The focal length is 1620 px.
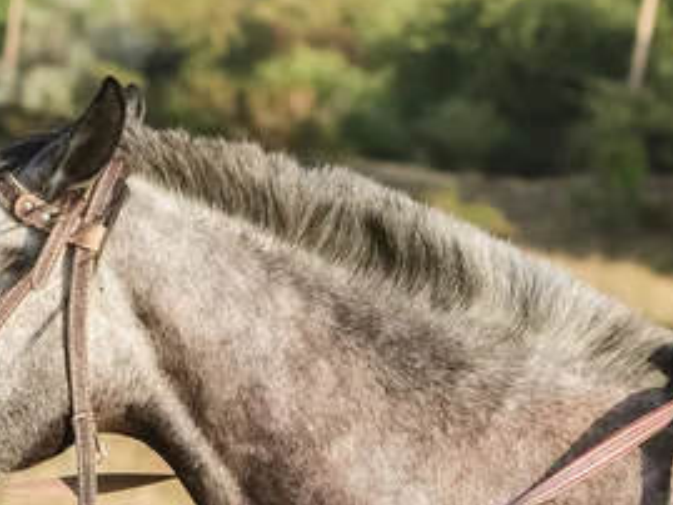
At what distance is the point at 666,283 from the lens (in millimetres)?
38661

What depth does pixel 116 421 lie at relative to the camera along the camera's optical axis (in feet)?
13.1

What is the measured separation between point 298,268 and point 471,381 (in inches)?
20.2

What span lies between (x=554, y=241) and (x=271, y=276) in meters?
44.6

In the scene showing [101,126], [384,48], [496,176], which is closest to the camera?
[101,126]

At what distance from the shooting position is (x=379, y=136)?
215ft

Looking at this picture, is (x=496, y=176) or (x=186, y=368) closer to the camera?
(x=186, y=368)

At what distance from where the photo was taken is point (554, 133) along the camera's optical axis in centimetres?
6188

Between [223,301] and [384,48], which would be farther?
[384,48]

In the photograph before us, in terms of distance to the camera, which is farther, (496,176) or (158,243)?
(496,176)

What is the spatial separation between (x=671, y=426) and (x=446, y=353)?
0.58 metres

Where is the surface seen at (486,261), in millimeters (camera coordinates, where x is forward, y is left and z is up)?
(4070, -378, -22)

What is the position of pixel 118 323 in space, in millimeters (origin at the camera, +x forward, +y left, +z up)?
(3899, 514, -170)

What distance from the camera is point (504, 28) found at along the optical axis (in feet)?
219

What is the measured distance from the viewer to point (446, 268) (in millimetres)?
4071

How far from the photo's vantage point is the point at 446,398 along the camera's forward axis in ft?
13.0

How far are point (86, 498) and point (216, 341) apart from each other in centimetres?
48

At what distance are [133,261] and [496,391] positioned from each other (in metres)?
0.93

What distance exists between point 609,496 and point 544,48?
61837 mm

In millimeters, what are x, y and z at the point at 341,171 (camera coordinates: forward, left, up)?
(4150, -14, 207)

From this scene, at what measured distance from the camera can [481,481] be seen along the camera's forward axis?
3.89m

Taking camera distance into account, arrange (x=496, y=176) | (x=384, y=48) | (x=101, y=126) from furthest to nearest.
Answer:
(x=384, y=48), (x=496, y=176), (x=101, y=126)

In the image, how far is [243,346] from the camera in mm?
3960
